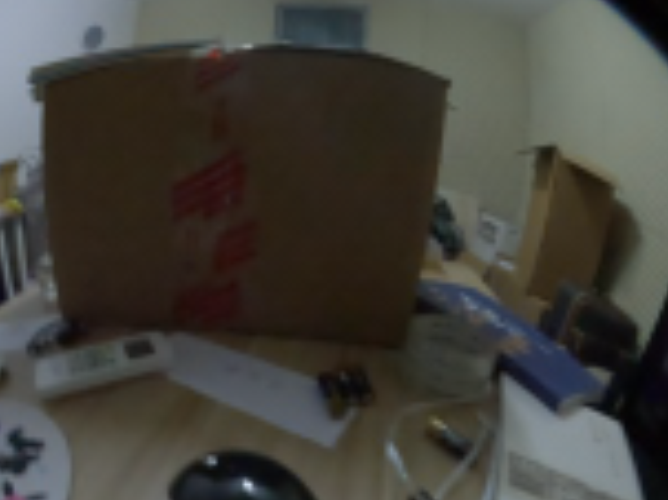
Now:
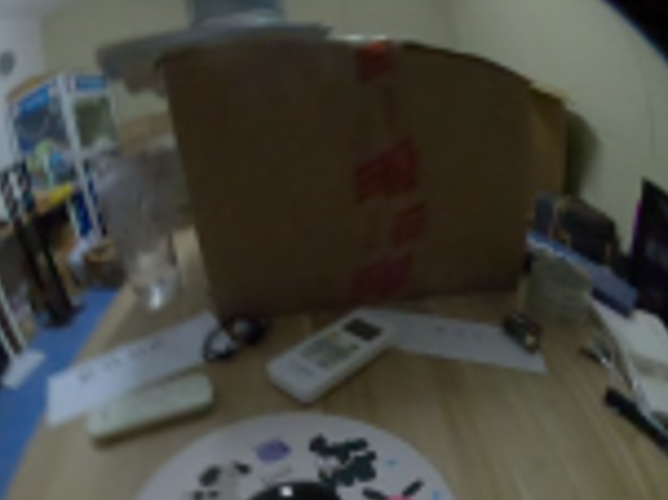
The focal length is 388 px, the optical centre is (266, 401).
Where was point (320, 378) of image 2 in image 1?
[59, 379]
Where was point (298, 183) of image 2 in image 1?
[122, 197]
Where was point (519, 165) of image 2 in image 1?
[406, 186]
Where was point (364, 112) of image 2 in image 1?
[192, 124]
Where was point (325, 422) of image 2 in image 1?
[36, 419]
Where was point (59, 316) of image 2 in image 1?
hidden
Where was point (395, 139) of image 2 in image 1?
[222, 151]
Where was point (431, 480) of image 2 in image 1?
[55, 497]
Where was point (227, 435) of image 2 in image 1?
out of view
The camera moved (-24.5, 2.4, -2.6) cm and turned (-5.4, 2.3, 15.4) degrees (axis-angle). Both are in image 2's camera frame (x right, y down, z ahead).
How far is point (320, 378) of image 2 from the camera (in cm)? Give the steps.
In image 1: (59, 379)
Lens distortion: too large to triangulate
Depth: about 32.7 cm
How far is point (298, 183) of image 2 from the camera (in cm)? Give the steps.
In image 1: (122, 197)
Lens distortion: too large to triangulate
Depth: about 33.6 cm
